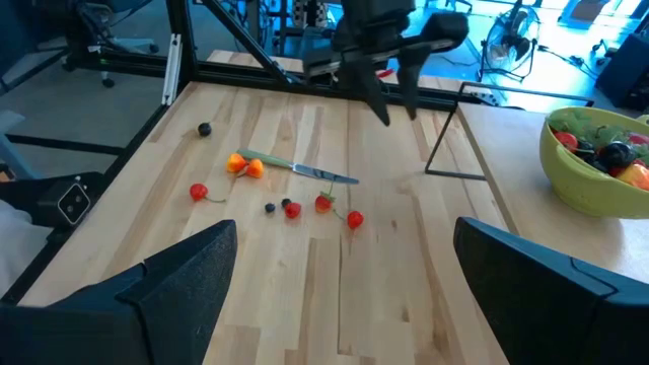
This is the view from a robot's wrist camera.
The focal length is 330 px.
Ignoring sideways offset, the bowl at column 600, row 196 is ahead of the fingertips along the gripper's axis by 181 mm.
The bowl lies to the gripper's right.
